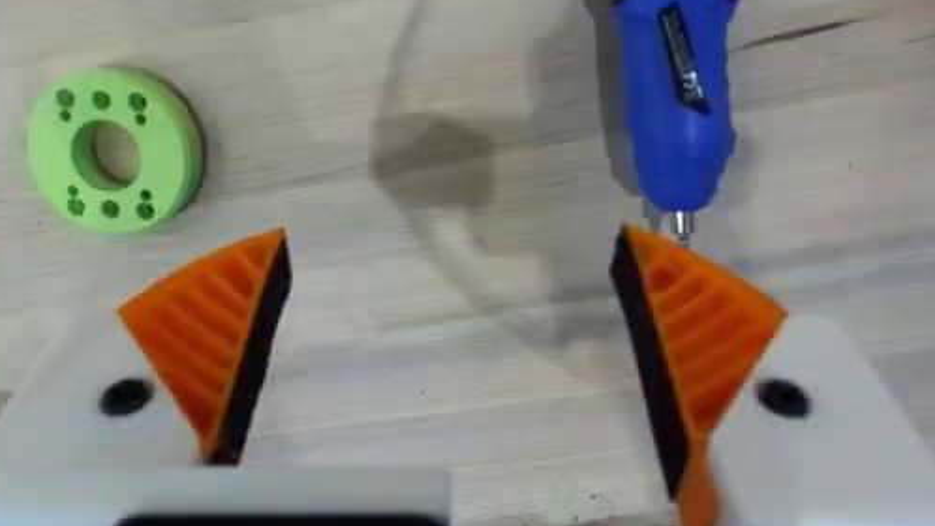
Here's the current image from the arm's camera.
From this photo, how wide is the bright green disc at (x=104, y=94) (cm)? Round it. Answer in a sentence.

The breadth of the bright green disc at (x=104, y=94) is about 9 cm.

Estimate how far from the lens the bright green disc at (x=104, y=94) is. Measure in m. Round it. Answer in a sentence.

The bright green disc at (x=104, y=94) appears at a camera distance of 0.36 m.

